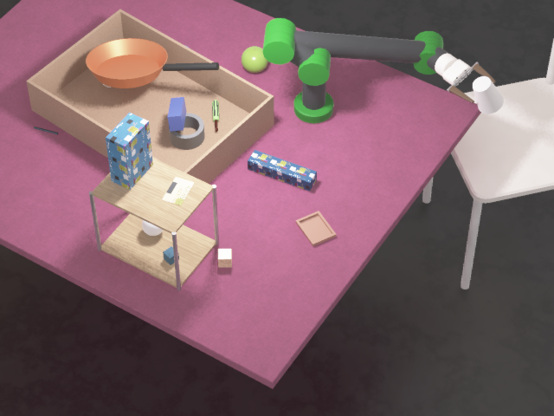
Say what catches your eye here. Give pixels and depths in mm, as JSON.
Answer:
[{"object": "block", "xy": [224, 257], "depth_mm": 3851}]

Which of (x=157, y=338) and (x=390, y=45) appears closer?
(x=390, y=45)

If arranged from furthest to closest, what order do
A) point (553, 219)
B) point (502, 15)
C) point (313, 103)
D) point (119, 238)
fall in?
point (502, 15), point (553, 219), point (313, 103), point (119, 238)

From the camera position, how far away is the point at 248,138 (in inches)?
162.61

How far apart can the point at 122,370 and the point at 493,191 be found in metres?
1.257

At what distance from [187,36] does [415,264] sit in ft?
3.441

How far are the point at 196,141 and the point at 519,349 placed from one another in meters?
1.217

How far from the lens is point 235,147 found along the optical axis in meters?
4.095

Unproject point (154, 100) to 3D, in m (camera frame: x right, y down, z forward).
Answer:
(-0.365, -0.318, 4.286)

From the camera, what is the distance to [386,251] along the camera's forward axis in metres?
4.734

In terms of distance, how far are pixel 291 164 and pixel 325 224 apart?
0.217 m

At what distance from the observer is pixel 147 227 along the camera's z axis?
3898mm

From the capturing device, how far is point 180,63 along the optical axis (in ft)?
13.676

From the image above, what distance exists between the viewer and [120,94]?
430.3 centimetres

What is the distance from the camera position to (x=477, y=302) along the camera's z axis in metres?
4.596

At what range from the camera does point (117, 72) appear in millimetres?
4233

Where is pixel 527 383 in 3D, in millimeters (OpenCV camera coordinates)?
(766, 535, 4395)

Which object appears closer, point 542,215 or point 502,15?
point 542,215
